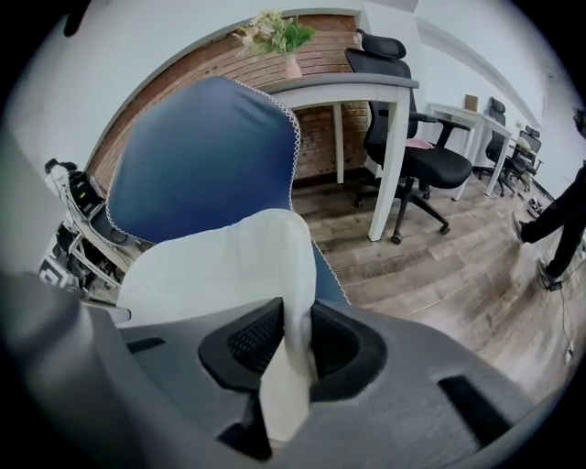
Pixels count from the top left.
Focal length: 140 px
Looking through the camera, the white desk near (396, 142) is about 373mm away.
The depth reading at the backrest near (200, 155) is 240mm.
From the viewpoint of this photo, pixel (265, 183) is 301mm away.
